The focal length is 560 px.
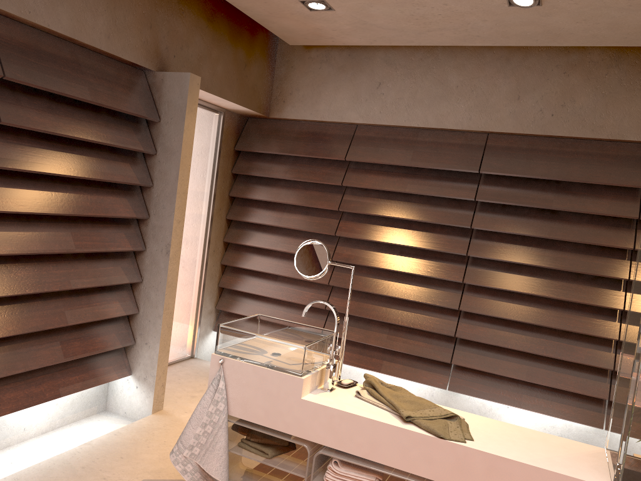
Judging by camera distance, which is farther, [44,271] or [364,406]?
[44,271]

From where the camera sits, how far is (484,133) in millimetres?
3891

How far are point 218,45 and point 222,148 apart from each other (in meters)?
0.88

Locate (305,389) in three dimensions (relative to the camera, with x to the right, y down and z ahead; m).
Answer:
(-0.06, 0.58, 2.16)

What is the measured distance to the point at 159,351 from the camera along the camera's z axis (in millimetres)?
3256

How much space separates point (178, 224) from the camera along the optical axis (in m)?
3.25

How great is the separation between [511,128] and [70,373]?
3103 millimetres

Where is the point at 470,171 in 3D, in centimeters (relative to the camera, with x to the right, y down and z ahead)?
(102, -47, 378)

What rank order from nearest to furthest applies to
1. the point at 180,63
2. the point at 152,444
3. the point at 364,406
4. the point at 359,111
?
the point at 364,406
the point at 152,444
the point at 180,63
the point at 359,111

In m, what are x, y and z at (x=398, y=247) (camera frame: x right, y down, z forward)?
(0.57, 0.05, 4.07)

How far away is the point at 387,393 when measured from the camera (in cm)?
221

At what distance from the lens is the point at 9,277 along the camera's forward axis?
2.53 m

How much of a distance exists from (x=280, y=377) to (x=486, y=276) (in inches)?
81.6

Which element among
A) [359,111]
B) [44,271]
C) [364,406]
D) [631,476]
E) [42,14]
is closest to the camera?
[631,476]

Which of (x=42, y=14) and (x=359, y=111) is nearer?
(x=42, y=14)

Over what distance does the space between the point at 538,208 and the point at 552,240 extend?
230 millimetres

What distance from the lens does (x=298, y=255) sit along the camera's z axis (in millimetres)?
2518

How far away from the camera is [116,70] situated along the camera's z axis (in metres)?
3.04

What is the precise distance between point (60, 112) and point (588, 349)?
3.34m

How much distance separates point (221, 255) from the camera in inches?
181

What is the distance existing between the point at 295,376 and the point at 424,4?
6.91ft

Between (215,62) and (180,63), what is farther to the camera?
(215,62)

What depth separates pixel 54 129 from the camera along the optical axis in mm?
2601
